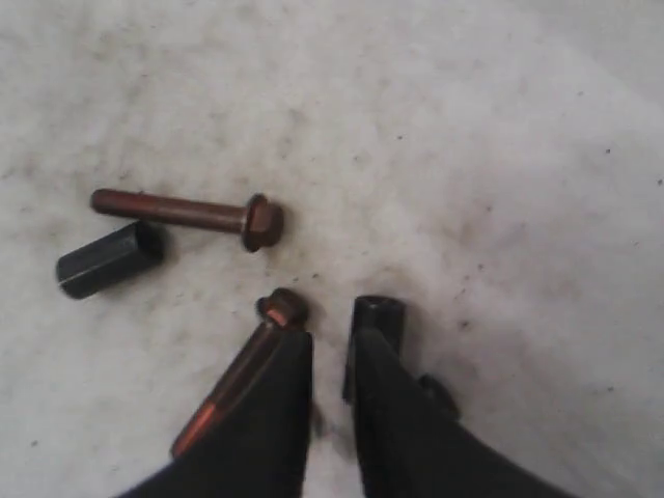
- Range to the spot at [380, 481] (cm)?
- Approximately 8.1 centimeters
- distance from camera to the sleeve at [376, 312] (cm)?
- Approximately 16.6 centimeters
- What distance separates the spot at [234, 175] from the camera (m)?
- Approximately 0.189 meters
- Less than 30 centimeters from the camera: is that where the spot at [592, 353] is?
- Yes
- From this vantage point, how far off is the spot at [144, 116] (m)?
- Approximately 0.195 meters
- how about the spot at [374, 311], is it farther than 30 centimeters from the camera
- No
